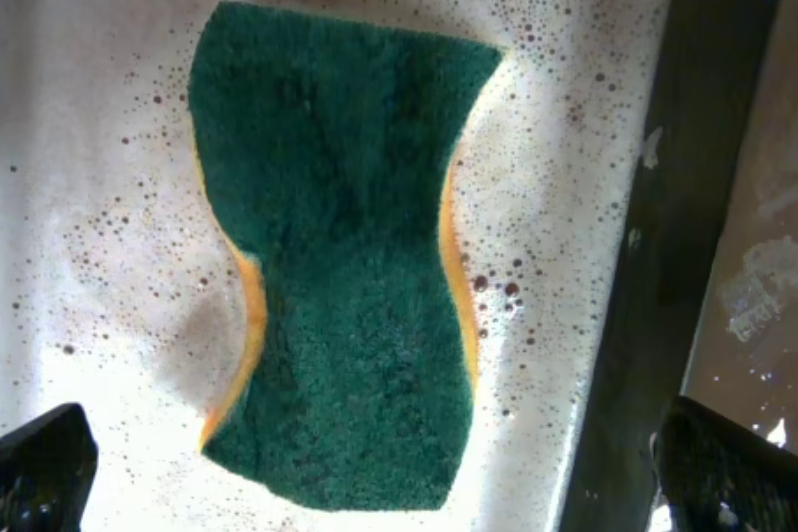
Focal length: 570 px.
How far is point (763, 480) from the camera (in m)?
0.070
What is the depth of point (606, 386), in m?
0.157
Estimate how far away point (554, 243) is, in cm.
15.4
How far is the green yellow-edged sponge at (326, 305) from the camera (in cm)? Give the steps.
Actual size ≈ 11.1 cm
Opposite edges: (311, 507), (349, 22)
Apparent size = sqrt((349 - 311)^2 + (507 - 22)^2) = 486 px
Depth = focal length * actual size / apparent size = 570 * 11.1 / 486 = 13.0 cm
